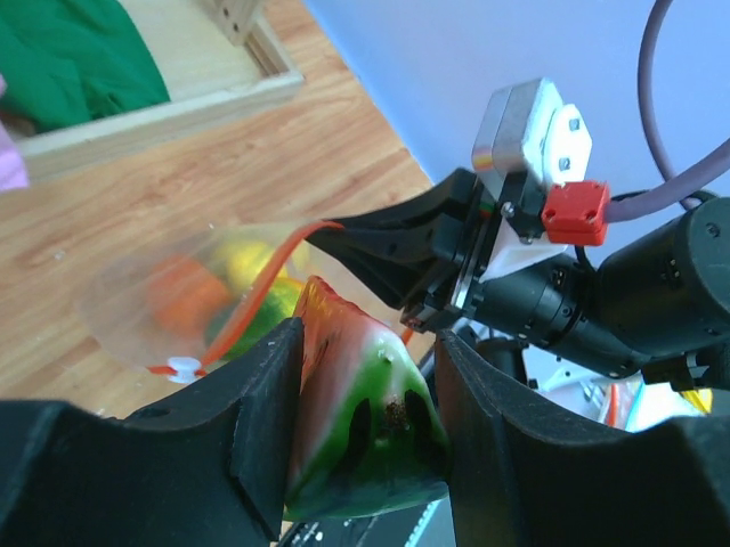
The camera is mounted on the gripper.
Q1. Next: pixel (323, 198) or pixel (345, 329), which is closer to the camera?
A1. pixel (345, 329)

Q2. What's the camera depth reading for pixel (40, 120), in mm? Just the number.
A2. 399

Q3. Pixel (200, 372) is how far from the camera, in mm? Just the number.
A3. 231

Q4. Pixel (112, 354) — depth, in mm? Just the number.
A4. 414

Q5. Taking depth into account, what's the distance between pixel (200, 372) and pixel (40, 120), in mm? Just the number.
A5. 332

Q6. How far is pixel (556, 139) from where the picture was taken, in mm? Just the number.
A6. 165

